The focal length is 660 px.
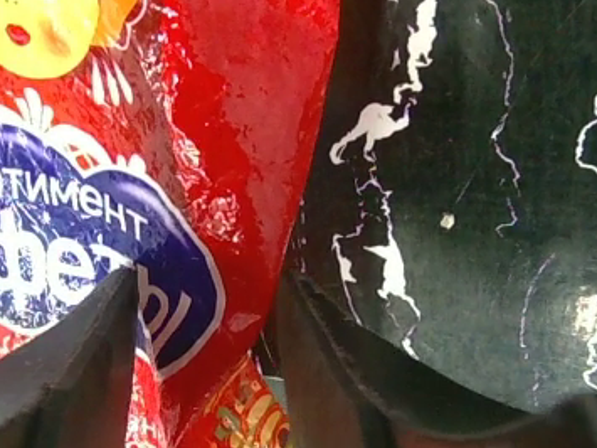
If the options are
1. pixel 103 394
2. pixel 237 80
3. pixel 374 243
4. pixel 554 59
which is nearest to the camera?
pixel 103 394

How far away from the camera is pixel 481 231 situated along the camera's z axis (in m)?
0.167

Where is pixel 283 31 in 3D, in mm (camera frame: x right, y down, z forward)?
(-3, -34, 114)

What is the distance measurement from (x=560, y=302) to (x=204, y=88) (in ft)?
0.337

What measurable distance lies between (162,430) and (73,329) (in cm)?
5.5

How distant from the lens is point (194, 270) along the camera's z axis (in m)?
0.129

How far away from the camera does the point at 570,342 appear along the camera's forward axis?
0.168 metres

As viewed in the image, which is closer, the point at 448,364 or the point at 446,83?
the point at 446,83

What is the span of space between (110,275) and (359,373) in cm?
6.6

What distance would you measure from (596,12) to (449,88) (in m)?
0.033

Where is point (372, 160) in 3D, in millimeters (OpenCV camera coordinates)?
(18, -16, 170)

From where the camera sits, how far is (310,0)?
0.114 m

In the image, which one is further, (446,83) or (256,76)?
(446,83)

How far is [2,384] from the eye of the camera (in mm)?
79

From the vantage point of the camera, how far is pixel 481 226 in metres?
0.166

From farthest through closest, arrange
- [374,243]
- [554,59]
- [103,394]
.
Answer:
[374,243]
[554,59]
[103,394]

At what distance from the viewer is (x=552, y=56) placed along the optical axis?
0.487 feet

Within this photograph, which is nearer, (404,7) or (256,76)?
(256,76)

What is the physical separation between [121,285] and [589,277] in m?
0.107

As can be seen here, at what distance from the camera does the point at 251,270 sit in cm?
13.1

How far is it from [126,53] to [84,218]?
0.040 meters

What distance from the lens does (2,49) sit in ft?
0.417

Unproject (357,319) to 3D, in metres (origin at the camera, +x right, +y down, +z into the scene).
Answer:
(0.016, 0.026, 0.187)
